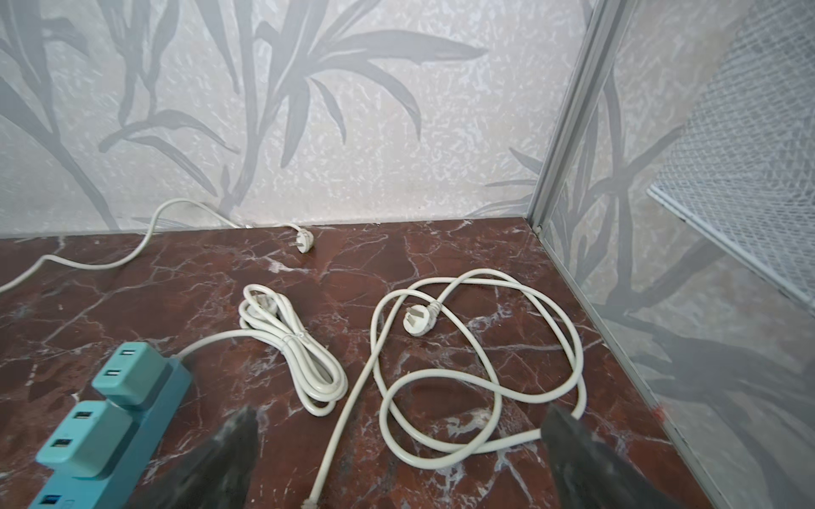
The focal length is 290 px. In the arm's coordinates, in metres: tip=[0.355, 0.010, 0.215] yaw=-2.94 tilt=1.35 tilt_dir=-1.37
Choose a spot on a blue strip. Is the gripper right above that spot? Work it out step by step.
Blue strip: at (168, 388)
Spot straight below the gripper: below the picture
Offset right in the picture ≈ -0.234 m
Offset up in the picture ≈ 0.102 m
Picture right, in the arm's axes = (cos(yaw), sin(yaw)) = (cos(-2.94), sin(-2.94)) = (-0.980, -0.200)
Picture up, in the arm's axes = (-sin(yaw), cos(yaw)) = (0.200, -0.980)
Move = offset right · picture right + offset up · picture up = -0.234 · (-0.980, -0.200) + 0.102 · (0.200, -0.980) = (0.250, -0.053) m
Target = tip + move = (0.355, 0.010) + (0.250, -0.053) = (0.605, -0.043) m
Length of the move = √(0.250² + (-0.053)²) = 0.256 m
Lined up (within 0.02 m)? 0.256 ≥ 0.02, so no
